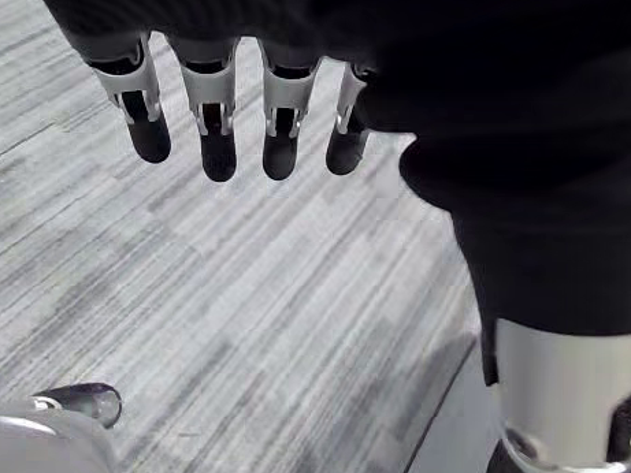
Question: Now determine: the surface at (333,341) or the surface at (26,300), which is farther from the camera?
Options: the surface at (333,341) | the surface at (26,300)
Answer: the surface at (333,341)

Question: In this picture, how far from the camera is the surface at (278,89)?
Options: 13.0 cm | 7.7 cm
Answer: 13.0 cm

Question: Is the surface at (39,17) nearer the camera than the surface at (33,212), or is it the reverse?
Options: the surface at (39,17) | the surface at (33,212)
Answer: the surface at (33,212)

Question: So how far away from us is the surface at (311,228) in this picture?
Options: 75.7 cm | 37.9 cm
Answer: 75.7 cm

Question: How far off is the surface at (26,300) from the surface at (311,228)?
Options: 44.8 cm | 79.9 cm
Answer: 44.8 cm

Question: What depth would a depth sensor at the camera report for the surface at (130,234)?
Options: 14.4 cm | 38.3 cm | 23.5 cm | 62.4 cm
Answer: 62.4 cm

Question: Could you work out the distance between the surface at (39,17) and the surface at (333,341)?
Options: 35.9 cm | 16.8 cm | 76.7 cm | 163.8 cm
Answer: 76.7 cm

